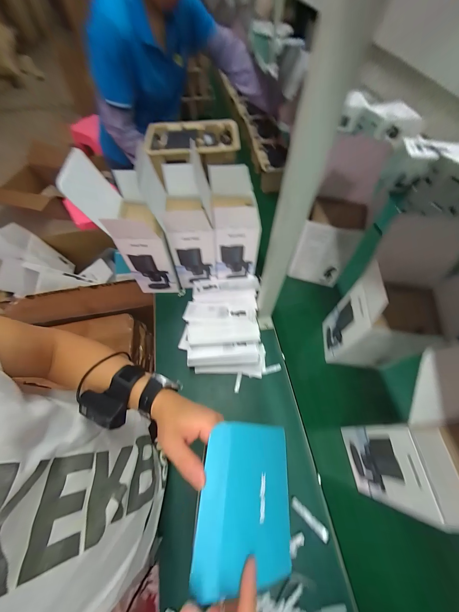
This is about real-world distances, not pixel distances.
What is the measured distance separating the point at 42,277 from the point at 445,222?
4.270 ft

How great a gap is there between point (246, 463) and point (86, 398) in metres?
0.229

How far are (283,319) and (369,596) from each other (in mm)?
894

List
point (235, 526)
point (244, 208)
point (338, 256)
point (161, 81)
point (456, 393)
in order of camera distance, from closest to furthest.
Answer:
point (235, 526) → point (456, 393) → point (244, 208) → point (338, 256) → point (161, 81)

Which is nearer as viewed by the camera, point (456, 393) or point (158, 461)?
point (456, 393)

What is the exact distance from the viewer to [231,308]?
0.653 m

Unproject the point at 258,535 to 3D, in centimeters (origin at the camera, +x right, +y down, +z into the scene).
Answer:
(3.2, 25.3, 25.0)

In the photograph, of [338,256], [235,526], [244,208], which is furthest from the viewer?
[338,256]

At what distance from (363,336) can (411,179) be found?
0.843 metres

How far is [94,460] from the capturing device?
293 mm

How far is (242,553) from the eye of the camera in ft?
0.778

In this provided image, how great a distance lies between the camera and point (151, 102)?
819 mm

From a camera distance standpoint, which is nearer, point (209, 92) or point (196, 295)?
point (196, 295)

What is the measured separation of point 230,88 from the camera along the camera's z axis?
112.4 cm

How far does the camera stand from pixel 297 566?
1.403 ft

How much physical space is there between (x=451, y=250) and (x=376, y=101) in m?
1.196

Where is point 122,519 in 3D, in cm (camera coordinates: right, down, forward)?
(-14.0, 28.0, 29.7)

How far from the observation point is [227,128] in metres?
0.578

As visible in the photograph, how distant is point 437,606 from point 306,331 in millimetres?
857

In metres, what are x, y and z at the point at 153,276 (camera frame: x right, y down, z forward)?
(-0.222, -0.085, 0.660)

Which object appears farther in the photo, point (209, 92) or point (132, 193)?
point (209, 92)

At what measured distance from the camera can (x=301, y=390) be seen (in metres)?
0.785

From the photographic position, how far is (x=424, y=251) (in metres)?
0.419
